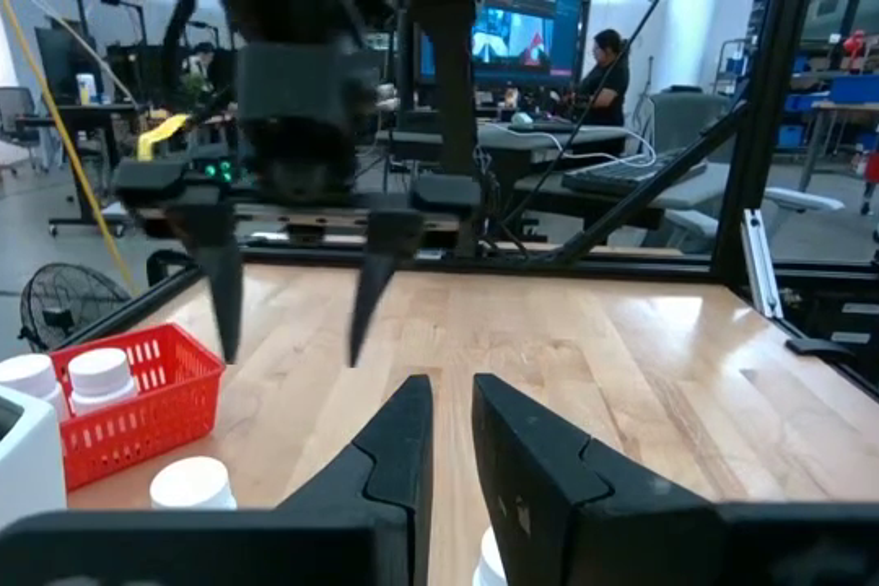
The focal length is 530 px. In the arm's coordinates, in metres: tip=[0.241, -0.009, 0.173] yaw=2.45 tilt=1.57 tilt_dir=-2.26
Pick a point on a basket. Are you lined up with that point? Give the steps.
Basket: pixel (140, 406)
Going straight down, the gripper lands: below the image
Gap right in the image ≈ -0.187 m
Gap up in the image ≈ 0.216 m
Image right, in the arm's axes = (cos(yaw), sin(yaw)) = (cos(2.45), sin(2.45)) = (-0.770, 0.638)
Image up, in the arm's axes = (-sin(yaw), cos(yaw)) = (-0.638, -0.770)
Move = gap right × image right + gap up × image up = -0.187 × (-0.770, 0.638) + 0.216 × (-0.638, -0.770) = (0.006, -0.286) m
New position = tip + move = (0.241, -0.009) + (0.006, -0.286) = (0.247, -0.295) m
Distance to move = √(0.006² + (-0.286)²) = 0.286 m
Lined up (within 0.02 m)? 0.286 ≥ 0.02, so no
